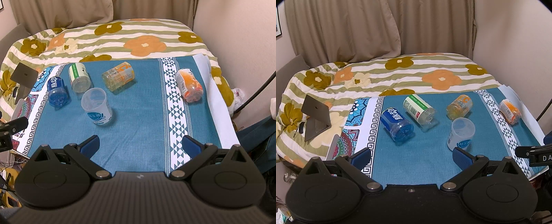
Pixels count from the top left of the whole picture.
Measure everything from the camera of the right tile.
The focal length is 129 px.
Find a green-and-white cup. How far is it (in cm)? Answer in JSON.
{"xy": [418, 109], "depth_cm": 35.8}
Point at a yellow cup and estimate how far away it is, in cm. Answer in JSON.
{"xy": [459, 107], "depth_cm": 35.5}
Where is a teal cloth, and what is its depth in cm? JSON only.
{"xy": [422, 155], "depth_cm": 32.7}
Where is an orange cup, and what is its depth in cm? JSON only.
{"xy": [510, 111], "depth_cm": 34.4}
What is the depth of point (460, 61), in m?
1.118
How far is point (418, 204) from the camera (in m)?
0.049
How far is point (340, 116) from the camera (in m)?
0.720
